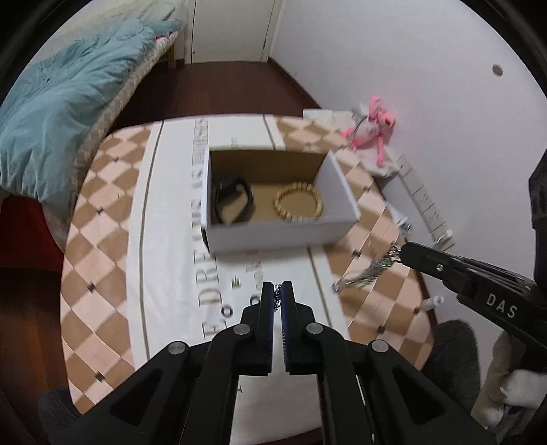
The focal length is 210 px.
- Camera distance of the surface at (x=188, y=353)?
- about 64 millimetres
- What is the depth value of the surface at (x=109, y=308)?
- about 189 millimetres
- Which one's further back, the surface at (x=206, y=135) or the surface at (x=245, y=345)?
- the surface at (x=206, y=135)
